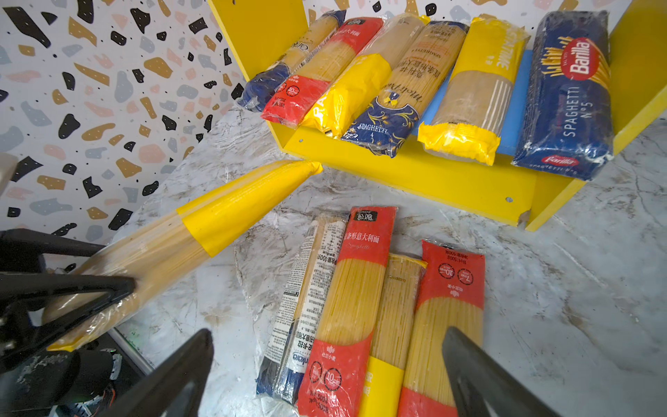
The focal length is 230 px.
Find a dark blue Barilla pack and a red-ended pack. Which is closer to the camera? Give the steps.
Dark blue Barilla pack: at (566, 141), depth ≈ 21.9 cm
Red-ended pack: at (332, 385), depth ≈ 26.9 cm
Comparison: 21.9 < 26.9
Closer to the camera: dark blue Barilla pack
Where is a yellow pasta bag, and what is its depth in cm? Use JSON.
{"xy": [350, 93], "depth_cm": 32.8}
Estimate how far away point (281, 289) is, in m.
0.398
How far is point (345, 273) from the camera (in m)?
0.346
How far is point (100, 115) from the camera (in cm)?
52.8
